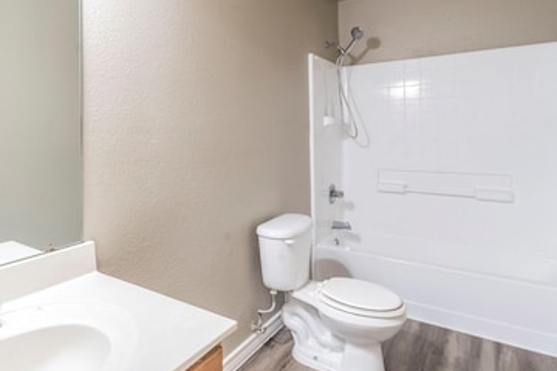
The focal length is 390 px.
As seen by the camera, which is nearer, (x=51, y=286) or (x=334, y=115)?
(x=51, y=286)

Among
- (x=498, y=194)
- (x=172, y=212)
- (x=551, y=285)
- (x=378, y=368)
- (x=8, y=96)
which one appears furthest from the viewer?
(x=498, y=194)

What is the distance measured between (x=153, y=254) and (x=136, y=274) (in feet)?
0.35

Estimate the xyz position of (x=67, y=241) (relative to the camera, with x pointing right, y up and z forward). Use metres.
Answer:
(-0.67, -0.18, 1.13)

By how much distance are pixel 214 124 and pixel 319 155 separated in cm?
131

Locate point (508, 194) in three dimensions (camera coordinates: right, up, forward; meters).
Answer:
(1.50, -0.03, 3.04)

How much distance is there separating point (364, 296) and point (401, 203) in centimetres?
139

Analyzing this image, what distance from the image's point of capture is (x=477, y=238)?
313 centimetres

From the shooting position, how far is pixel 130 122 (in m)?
1.32

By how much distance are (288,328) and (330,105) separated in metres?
1.69

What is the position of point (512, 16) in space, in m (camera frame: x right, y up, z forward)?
(1.55, 1.18, 2.97)

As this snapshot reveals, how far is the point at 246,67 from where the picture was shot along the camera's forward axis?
2.03 meters

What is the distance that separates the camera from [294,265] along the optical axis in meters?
2.16

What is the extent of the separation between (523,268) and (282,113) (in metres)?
1.91

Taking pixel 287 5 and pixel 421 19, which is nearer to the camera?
pixel 287 5

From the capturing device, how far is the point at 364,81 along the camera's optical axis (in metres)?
3.33

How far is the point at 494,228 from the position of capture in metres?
3.09

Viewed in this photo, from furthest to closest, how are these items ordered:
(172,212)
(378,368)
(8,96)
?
(378,368)
(172,212)
(8,96)

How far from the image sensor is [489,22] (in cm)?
302

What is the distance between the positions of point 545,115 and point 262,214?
6.64 ft

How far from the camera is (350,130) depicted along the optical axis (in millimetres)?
3413

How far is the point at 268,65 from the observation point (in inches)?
88.5
